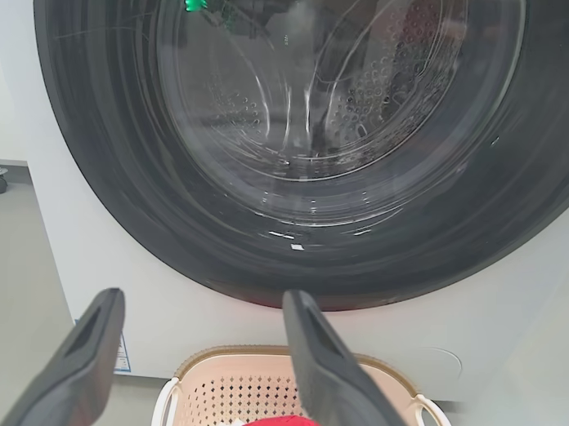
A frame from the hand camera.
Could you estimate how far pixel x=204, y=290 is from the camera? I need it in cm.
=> 44.8 centimetres.
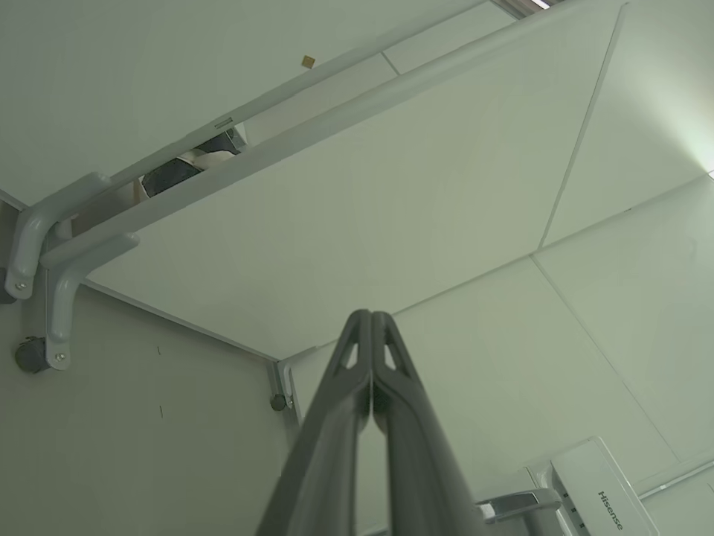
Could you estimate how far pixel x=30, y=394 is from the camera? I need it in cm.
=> 57.9 centimetres.
